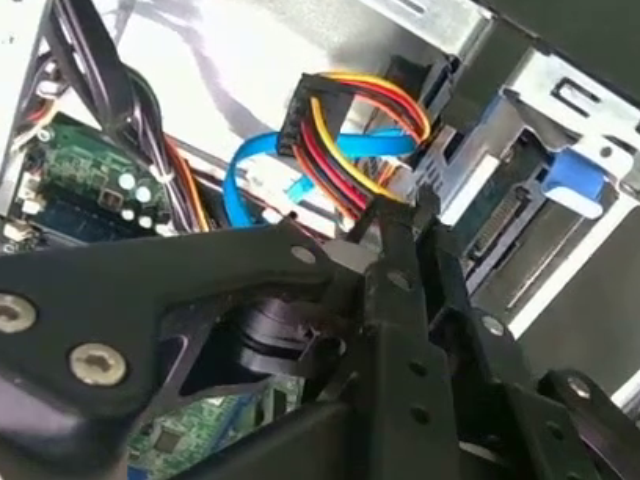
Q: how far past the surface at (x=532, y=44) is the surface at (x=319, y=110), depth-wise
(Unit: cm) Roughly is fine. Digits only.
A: 3
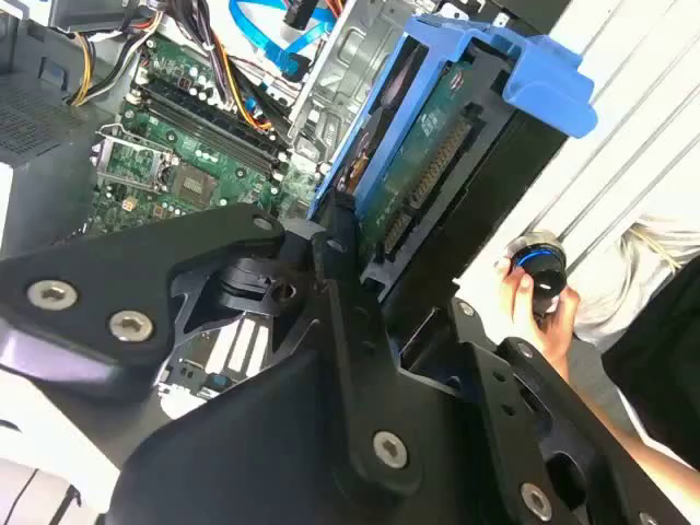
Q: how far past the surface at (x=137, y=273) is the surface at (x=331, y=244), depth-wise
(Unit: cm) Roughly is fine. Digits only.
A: 4
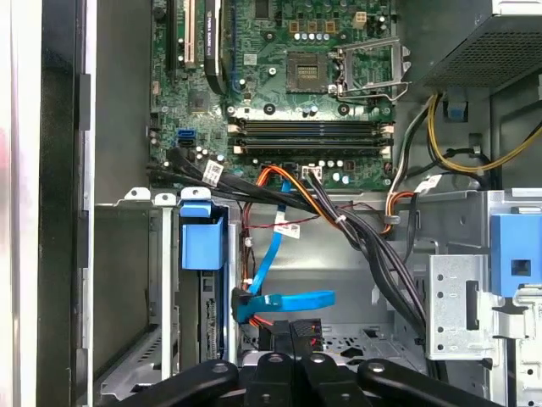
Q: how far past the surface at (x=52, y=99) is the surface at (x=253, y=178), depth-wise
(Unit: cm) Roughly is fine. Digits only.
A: 16
